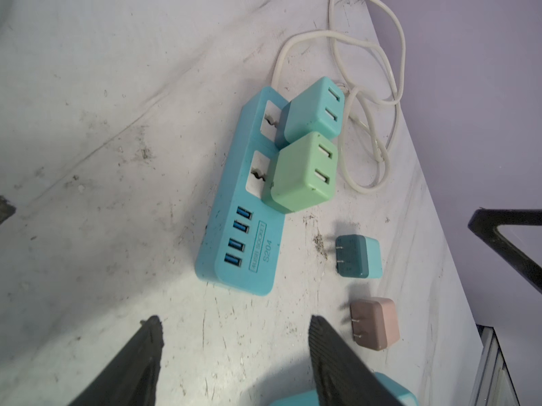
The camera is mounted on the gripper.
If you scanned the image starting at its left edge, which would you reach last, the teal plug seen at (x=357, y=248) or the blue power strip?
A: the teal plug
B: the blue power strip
A

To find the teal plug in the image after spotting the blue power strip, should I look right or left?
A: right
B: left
A

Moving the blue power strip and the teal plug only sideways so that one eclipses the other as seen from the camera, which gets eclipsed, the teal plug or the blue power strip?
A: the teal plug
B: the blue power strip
A

